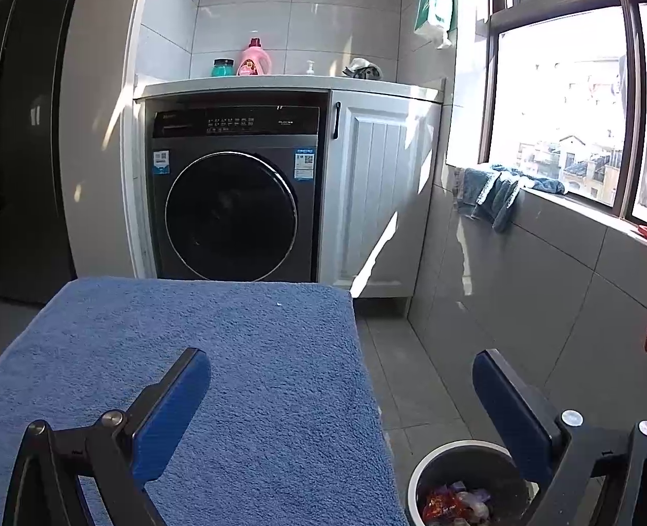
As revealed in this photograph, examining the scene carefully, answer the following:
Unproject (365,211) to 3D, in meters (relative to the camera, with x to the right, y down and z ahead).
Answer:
(0.151, -0.187, 1.131)

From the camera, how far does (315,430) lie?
0.303 m

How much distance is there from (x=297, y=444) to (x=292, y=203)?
860 mm

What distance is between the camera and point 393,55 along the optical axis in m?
1.416

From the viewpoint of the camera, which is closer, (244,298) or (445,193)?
(244,298)

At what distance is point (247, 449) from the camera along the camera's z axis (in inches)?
10.79

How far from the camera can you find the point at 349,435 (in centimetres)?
29.7

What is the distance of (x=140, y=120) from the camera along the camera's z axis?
3.018 feet

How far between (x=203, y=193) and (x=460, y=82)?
3.156ft

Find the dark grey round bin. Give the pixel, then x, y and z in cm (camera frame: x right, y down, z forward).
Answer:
[455,456], at (24.5, 36.8, 48.0)

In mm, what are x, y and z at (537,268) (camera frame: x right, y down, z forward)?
(455, 13, 564)

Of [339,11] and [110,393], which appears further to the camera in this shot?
[339,11]

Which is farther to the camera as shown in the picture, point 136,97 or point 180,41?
point 180,41

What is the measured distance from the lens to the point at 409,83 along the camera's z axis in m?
1.291

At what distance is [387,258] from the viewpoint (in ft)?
3.999

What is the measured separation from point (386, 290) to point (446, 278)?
317 mm

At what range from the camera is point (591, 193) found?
535mm

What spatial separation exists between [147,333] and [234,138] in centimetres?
73.4
